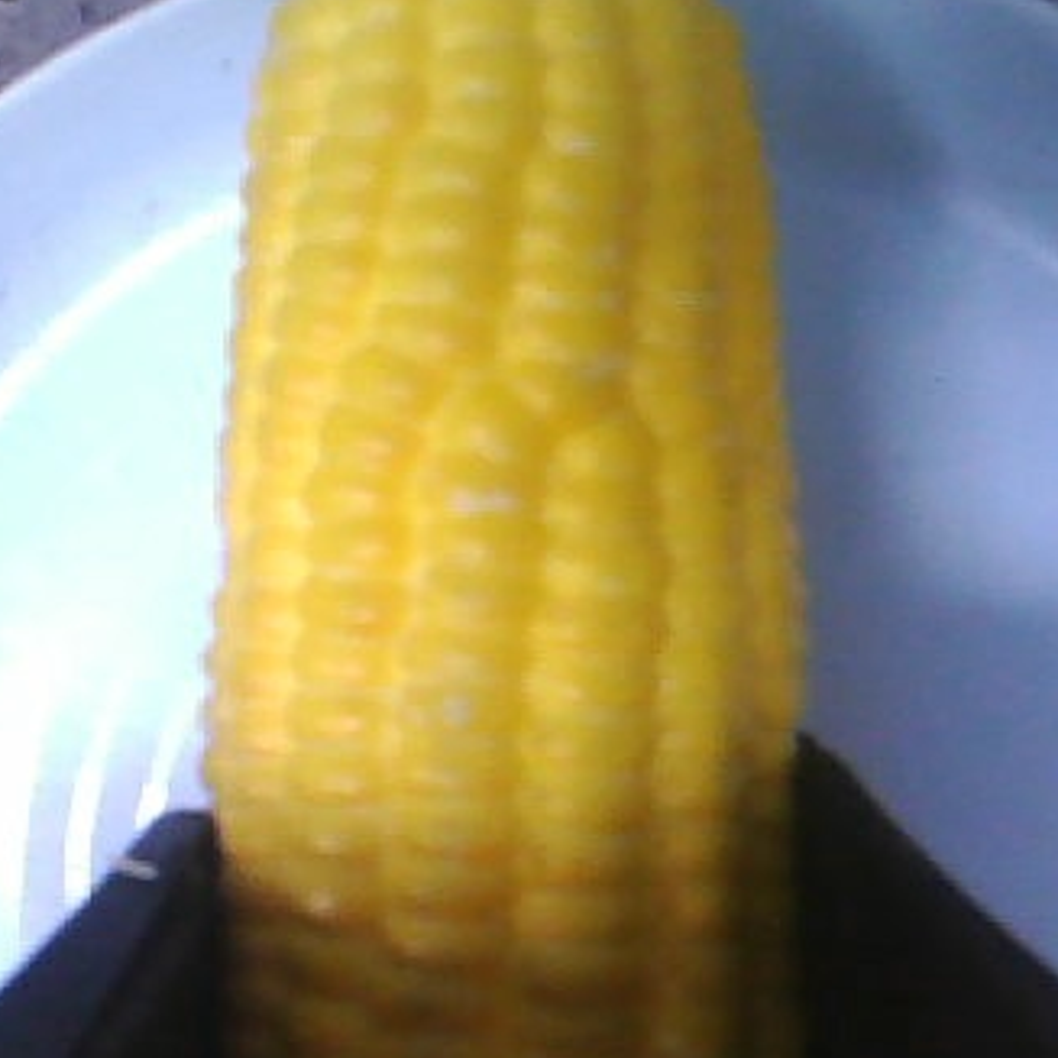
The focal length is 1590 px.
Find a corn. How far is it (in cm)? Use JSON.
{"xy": [506, 661], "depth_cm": 9.9}
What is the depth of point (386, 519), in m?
0.102
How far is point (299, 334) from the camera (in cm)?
10.9
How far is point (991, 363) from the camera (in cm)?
15.0
